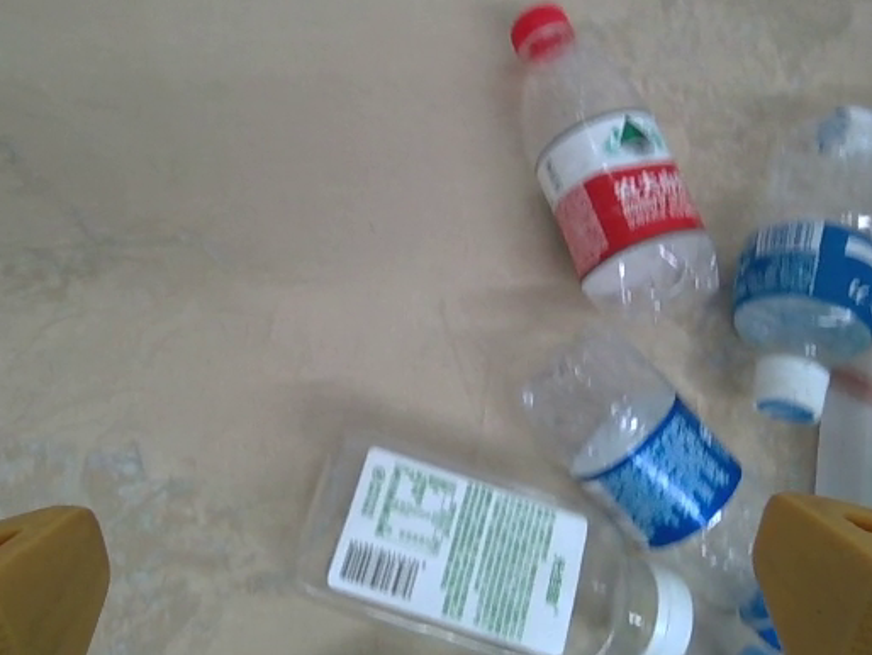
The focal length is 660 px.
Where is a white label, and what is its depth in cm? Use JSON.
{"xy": [445, 547], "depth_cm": 24.9}
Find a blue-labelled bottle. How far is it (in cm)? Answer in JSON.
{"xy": [815, 262], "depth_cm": 30.6}
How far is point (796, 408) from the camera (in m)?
0.301
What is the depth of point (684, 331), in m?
0.347
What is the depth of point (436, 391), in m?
0.311
